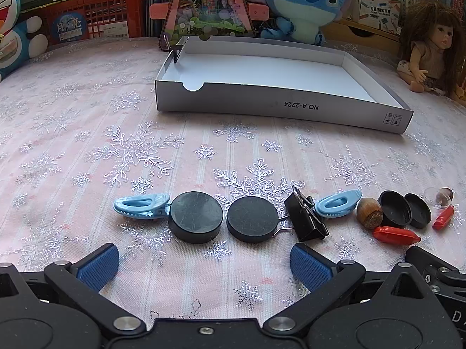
Query: Were the black binder clip at 306,219 exchanged with an item placed at the very middle of the picture, in which direction, left or right, would the black binder clip at 306,219 be carried?
Result: left
Query: In an upside-down mirrored copy of this picture, flipped only top to bottom, which half holds the blue clip at 141,205: left or right?
Result: left
Query: Going by the picture, should the black binder clip at 306,219 be shifted left or right to make it less off-centre?
Result: left
